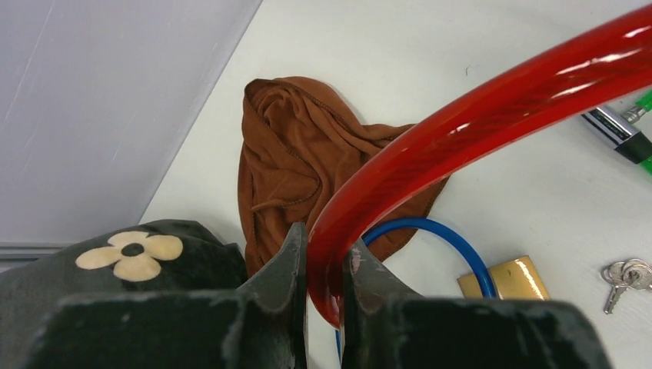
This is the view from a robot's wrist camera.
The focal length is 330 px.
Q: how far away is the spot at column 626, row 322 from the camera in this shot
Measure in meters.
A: 0.257
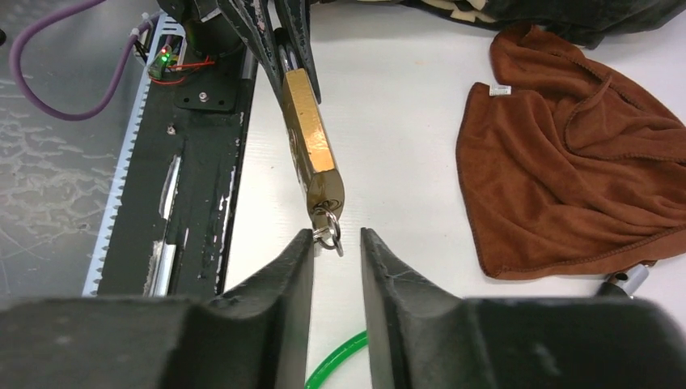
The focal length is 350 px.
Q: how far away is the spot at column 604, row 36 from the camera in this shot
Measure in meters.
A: 0.456
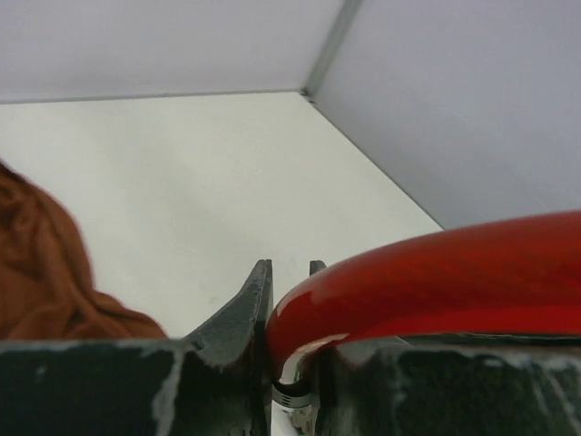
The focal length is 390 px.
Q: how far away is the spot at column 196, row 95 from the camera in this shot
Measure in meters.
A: 0.771
